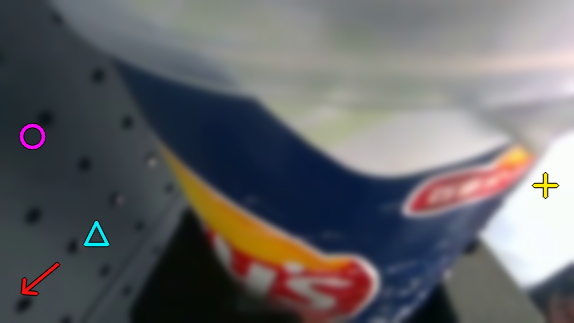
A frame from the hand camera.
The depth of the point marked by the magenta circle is 11.0cm.
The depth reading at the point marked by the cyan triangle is 14.6cm.
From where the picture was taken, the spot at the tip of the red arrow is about 12.3cm away.
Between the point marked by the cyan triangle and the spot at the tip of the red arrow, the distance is 3.1cm.
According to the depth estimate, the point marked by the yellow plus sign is 25.9cm from the camera.
